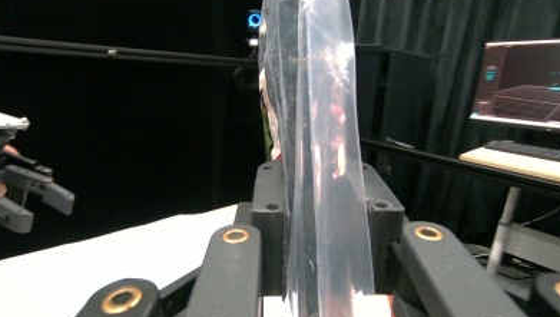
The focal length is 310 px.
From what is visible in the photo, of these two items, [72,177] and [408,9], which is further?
[408,9]

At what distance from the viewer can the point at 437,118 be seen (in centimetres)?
199.0

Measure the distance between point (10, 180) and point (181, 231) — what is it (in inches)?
12.40

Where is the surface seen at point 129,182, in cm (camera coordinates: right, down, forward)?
(-62.1, 10.1, 129.1)

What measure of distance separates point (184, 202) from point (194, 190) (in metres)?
0.076

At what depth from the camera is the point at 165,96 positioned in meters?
1.311

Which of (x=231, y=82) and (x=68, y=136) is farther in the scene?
(x=231, y=82)

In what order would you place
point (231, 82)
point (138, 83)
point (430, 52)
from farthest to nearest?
point (430, 52), point (231, 82), point (138, 83)

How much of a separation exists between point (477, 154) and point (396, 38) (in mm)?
1178

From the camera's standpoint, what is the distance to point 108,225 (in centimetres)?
126.9

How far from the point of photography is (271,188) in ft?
0.306

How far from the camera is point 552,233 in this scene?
1.508 meters

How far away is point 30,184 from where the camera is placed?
1.205 ft

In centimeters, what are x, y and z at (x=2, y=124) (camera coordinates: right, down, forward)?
(-31.3, -3.9, 35.4)

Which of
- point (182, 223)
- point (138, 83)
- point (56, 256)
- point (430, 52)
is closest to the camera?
point (56, 256)

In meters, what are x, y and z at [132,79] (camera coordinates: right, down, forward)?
(-0.566, -0.302, 1.206)

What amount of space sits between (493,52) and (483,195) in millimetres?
858

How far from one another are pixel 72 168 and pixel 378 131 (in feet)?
4.582

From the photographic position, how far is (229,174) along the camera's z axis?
164.1cm

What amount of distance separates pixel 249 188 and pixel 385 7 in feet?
4.901

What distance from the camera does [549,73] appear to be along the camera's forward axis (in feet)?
4.167

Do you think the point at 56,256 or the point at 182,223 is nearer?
the point at 56,256

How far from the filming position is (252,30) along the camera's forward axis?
1521mm
